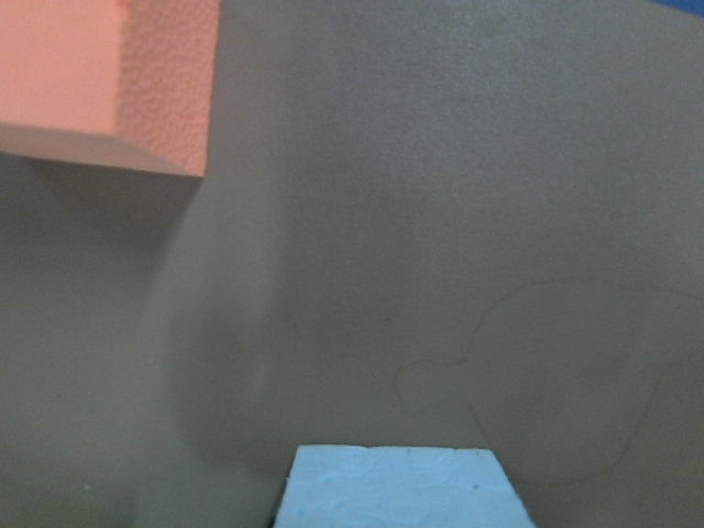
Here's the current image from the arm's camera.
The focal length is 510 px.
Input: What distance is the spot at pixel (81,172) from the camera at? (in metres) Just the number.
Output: 0.165
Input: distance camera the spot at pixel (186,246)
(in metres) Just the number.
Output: 0.165
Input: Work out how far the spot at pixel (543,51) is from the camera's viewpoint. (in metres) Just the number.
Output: 0.160
